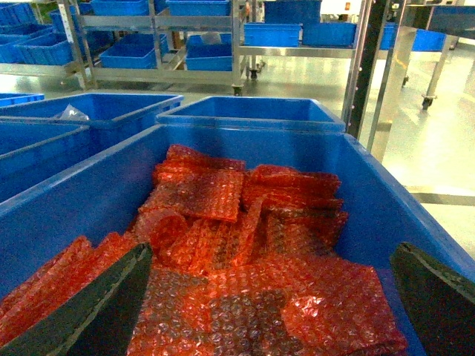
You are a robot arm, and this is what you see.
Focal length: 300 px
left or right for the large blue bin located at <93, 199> left
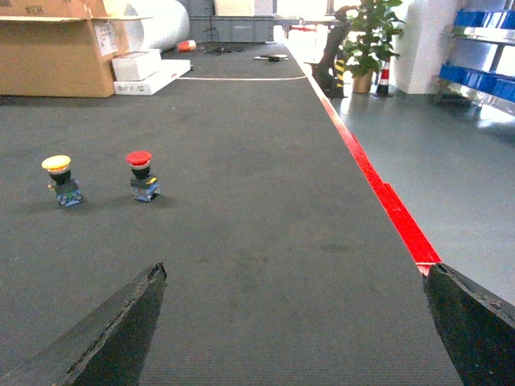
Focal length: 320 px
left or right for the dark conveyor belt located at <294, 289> right
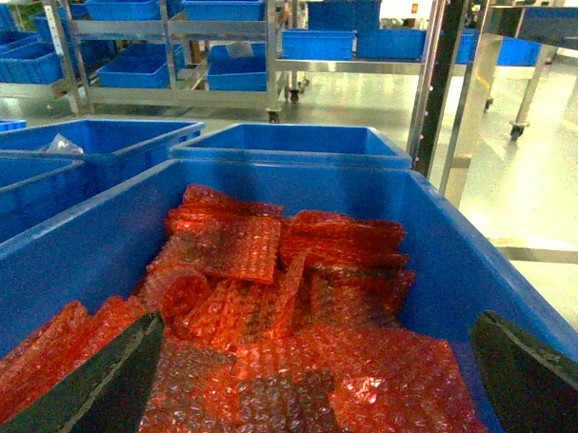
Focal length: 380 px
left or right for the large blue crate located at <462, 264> right
